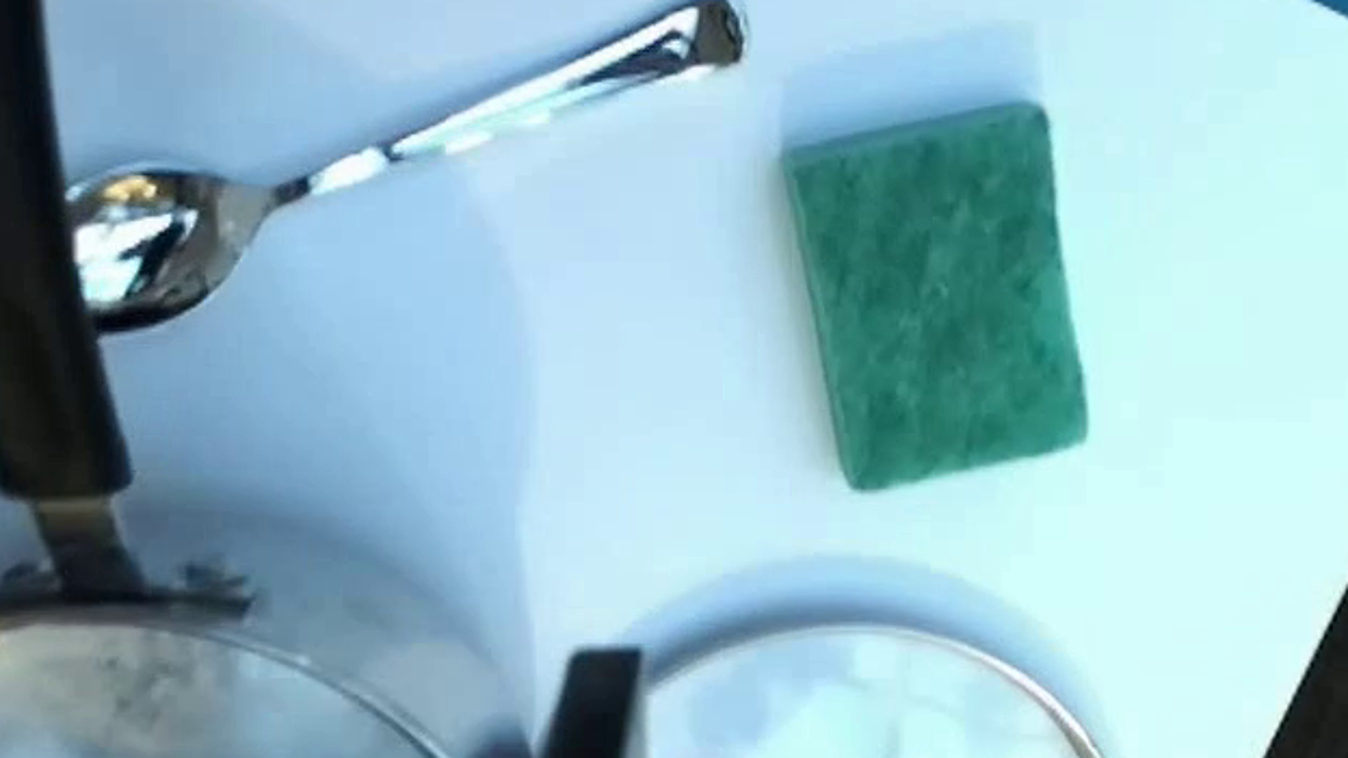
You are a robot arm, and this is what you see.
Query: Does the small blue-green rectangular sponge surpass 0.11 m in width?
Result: no
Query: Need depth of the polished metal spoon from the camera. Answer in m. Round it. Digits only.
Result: 0.36
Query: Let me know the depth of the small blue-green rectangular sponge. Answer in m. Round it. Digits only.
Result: 0.38
